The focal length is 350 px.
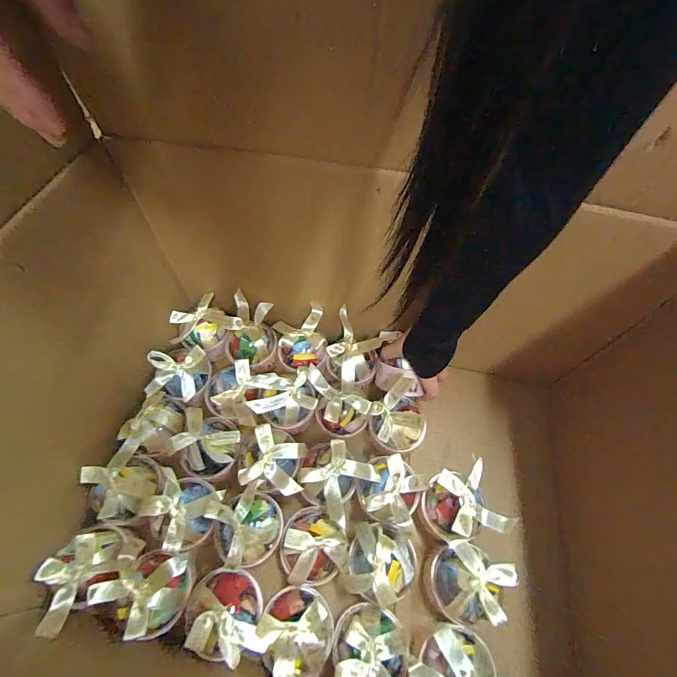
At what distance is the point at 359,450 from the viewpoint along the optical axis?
21.28 inches

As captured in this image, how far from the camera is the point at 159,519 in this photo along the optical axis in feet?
1.378

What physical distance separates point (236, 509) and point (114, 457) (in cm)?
17.4

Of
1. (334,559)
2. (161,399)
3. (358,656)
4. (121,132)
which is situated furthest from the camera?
(161,399)

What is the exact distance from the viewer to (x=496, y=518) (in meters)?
0.418

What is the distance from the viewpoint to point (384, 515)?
1.501 feet

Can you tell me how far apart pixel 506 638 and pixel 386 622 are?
6.56 inches

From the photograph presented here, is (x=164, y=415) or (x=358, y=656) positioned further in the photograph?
(x=164, y=415)

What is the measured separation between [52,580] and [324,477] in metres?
0.309

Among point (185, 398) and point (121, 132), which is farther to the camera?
point (185, 398)

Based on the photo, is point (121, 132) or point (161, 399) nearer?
point (121, 132)

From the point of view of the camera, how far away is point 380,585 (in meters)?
0.389

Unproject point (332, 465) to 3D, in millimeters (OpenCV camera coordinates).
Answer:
(-8, 166, 453)

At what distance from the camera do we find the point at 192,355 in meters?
0.507

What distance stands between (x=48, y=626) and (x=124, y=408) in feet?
0.778

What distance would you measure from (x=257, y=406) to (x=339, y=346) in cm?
15.3

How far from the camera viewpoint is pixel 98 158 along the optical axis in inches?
14.43

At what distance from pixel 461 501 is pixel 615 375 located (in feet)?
0.805

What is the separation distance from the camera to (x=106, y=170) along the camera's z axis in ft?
1.244

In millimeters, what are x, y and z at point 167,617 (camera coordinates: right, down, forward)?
(-190, 311, 386)

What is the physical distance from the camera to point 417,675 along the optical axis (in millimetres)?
351

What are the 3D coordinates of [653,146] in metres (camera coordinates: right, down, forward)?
(0.251, -0.153, 0.277)

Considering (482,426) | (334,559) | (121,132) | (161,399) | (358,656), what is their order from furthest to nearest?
(482,426), (161,399), (334,559), (358,656), (121,132)
